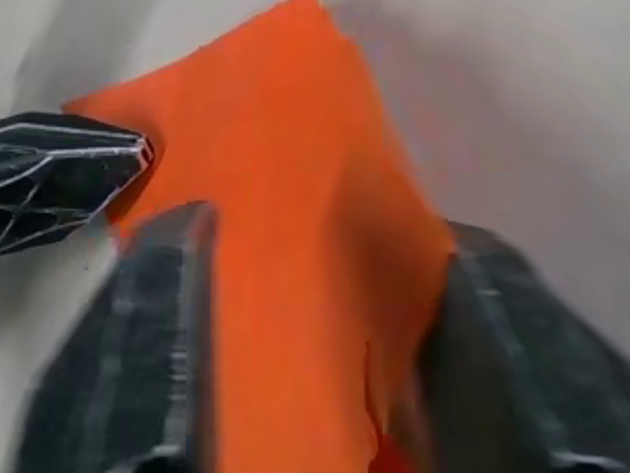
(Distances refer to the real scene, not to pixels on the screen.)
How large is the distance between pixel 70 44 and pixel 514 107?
14.0 cm

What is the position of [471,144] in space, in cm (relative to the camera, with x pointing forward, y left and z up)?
(10.8, -2.1, 1.2)

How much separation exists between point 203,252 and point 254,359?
0.143 ft

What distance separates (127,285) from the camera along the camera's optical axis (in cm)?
7.7

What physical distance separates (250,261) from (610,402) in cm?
7.0

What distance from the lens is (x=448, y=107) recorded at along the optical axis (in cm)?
11.3

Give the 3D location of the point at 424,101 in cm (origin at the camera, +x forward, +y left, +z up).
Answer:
(11.7, -1.6, 2.0)

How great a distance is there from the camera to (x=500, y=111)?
4.21 inches

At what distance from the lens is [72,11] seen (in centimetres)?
21.0

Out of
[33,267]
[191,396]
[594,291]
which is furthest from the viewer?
[33,267]

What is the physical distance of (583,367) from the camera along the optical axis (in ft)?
0.242

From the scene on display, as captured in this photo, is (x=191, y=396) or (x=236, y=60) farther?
(x=236, y=60)

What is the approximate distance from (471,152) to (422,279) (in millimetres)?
22

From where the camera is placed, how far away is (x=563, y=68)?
103 mm

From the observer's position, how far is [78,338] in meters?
0.072

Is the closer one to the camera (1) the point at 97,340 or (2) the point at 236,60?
(1) the point at 97,340

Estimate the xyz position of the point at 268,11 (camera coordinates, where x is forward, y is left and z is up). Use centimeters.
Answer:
(14.8, 0.9, 4.3)

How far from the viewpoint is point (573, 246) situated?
3.66 inches

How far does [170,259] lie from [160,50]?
0.342 feet

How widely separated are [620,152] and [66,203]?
118 millimetres

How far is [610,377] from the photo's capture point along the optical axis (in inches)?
2.90

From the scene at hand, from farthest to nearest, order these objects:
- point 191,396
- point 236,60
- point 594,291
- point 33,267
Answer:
1. point 33,267
2. point 236,60
3. point 594,291
4. point 191,396

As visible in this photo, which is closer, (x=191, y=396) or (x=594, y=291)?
(x=191, y=396)
